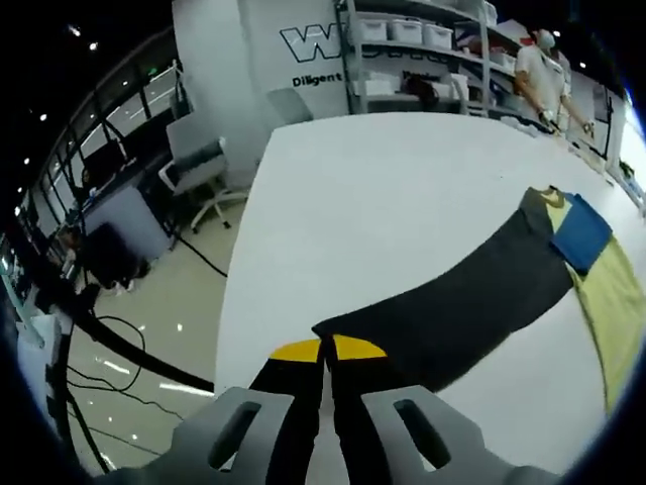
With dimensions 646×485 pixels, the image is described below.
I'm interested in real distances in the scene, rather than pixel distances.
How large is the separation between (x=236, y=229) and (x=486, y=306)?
1.660 m

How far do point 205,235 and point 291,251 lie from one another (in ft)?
5.393

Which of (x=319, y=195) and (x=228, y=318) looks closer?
(x=228, y=318)

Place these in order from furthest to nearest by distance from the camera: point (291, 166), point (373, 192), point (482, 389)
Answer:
point (291, 166) → point (373, 192) → point (482, 389)

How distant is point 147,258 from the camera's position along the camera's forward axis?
1397 mm

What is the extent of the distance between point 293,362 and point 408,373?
88 mm

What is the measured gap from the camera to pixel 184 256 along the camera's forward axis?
4.784 ft

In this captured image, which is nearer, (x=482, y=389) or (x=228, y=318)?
(x=482, y=389)

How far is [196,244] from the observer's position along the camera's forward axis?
151.5 cm

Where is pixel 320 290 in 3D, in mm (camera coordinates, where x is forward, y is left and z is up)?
(201, 7, -46)

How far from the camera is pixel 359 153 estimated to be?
16.86 inches

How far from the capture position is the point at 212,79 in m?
1.390

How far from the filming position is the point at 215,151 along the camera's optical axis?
1.510 meters

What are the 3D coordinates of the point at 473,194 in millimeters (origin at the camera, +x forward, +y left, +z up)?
(279, -235, 76)

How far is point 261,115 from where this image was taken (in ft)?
5.835

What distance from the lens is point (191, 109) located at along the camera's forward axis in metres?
1.415

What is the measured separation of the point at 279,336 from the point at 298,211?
17.9 centimetres

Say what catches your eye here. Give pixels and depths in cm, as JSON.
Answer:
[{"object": "table", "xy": [383, 192], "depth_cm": 30.6}, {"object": "office chair", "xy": [202, 167], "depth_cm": 147.7}, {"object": "dark sleeve", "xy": [458, 302], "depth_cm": 15.5}]
